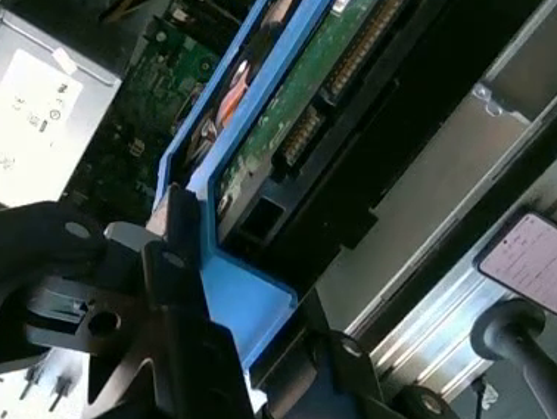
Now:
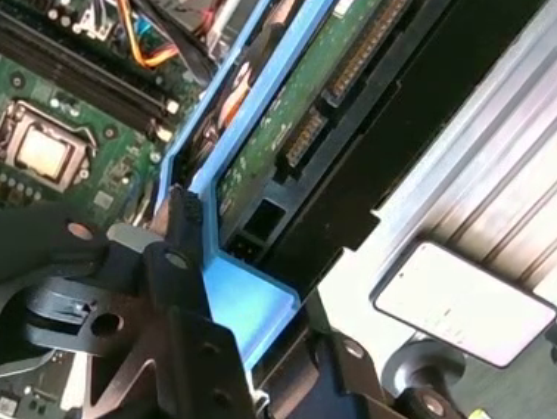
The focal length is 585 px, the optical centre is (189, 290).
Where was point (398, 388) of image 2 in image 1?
[487, 342]
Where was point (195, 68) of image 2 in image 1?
hidden
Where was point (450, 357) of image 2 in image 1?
[532, 315]
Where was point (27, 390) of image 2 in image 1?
hidden
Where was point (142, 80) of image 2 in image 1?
hidden
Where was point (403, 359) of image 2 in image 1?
[492, 317]
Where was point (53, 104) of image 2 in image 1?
hidden
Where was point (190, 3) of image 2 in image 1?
hidden
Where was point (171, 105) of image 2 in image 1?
hidden
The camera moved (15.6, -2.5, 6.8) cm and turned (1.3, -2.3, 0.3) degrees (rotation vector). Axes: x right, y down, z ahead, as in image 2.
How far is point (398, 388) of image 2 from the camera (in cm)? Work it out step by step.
Match in image 1: (487, 342)
Lens distortion: small
Corrected for the turn = (487, 342) rotated by (-1.3, 2.3, -0.3) degrees = (518, 355)
Disparity in x = 518 − 398 = 120 px
Pixels from centre = 518 − 189 = 329 px
Depth = (focal length × move right − pixels from centre × move ahead) / disparity = (585 × 15.6 − 329 × 6.8) / 120 = (9126 − 2237.2) / 120 = 6888.8 / 120 = 57.4 cm
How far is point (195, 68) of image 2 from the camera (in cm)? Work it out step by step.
Match in image 1: hidden, so can't triangulate
Depth by eye ≈ 34.8 cm
